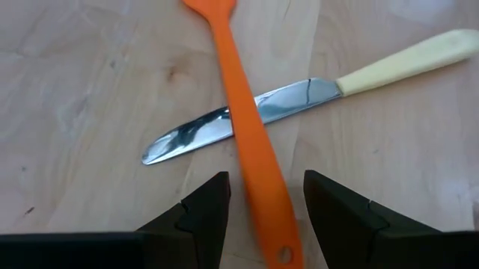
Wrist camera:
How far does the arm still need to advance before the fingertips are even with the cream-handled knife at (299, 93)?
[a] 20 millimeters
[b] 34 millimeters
[a] 20 millimeters
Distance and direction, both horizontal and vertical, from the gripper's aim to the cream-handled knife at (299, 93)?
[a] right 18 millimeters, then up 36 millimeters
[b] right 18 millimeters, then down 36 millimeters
[a] right 18 millimeters, then up 36 millimeters
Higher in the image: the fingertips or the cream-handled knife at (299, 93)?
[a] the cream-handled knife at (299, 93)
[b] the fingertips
[a] the cream-handled knife at (299, 93)
